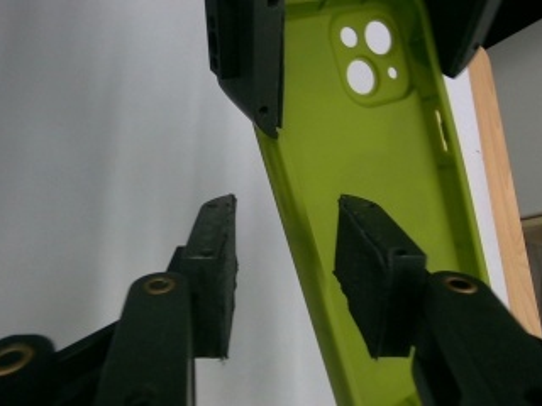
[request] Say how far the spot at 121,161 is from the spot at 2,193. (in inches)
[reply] 2.4 inches
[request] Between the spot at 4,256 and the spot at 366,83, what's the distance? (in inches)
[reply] About 7.1 inches.
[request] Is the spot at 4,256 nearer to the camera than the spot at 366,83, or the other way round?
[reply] That would be the spot at 366,83.
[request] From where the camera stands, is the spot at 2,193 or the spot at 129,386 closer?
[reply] The spot at 129,386 is closer to the camera.
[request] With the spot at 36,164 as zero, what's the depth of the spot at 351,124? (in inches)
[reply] -2.1 inches.
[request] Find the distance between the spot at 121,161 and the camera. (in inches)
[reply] Its depth is about 8.2 inches.
